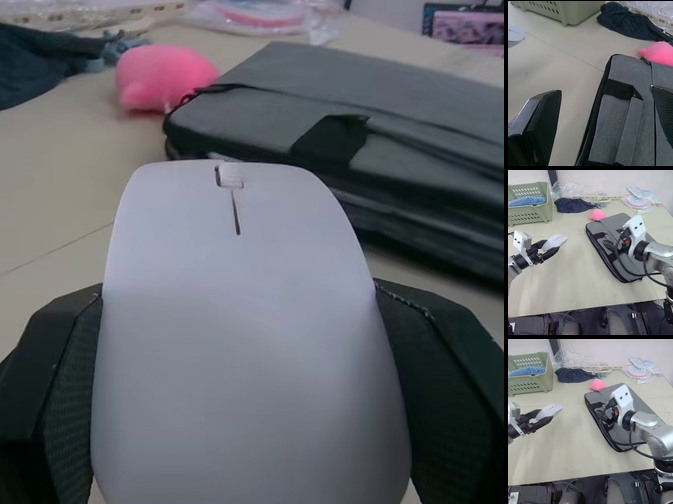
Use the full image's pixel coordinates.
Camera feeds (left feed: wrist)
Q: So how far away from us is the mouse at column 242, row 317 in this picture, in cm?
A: 8.4 centimetres
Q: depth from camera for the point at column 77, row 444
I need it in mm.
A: 67 millimetres
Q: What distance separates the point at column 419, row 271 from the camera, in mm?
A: 296 millimetres
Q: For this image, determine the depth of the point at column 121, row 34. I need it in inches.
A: 20.4 inches
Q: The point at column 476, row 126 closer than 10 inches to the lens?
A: No
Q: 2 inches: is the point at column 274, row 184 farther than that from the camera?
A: Yes
